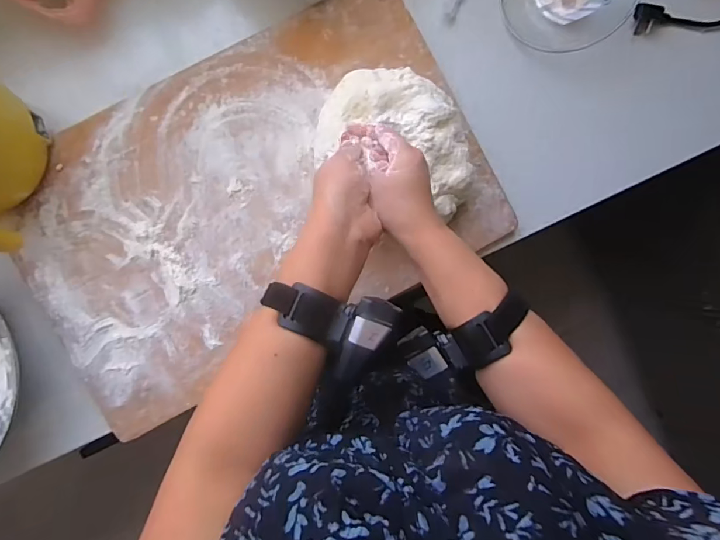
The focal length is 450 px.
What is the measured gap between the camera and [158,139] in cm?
54.0

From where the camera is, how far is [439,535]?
0.23 metres

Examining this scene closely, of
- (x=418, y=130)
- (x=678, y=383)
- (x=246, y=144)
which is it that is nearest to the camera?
(x=418, y=130)

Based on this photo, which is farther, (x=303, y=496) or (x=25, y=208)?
(x=25, y=208)

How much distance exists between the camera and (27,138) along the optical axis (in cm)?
48.4

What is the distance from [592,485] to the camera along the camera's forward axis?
0.784 ft

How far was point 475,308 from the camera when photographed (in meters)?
0.36

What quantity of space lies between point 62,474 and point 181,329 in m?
1.33

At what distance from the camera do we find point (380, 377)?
47.8 centimetres

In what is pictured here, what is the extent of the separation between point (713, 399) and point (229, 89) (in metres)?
1.22

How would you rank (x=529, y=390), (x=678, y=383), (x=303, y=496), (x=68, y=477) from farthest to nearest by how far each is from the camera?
1. (x=68, y=477)
2. (x=678, y=383)
3. (x=529, y=390)
4. (x=303, y=496)

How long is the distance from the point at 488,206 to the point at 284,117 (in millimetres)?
279

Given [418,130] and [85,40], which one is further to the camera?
[85,40]

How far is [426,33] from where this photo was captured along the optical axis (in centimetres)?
58.7

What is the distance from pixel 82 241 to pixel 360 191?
375 mm

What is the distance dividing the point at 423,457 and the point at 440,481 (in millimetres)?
30

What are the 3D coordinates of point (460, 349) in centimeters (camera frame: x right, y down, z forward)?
(8.1, 6.4, 37.0)

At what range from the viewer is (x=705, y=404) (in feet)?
3.60

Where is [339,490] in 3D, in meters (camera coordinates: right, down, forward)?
(-0.010, 0.110, 0.228)

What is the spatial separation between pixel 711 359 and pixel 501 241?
765 mm

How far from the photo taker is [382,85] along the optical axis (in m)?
0.49

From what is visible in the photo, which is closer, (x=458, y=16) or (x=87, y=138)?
(x=87, y=138)

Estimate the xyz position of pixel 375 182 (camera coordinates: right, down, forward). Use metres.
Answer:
(0.013, -0.075, 0.383)
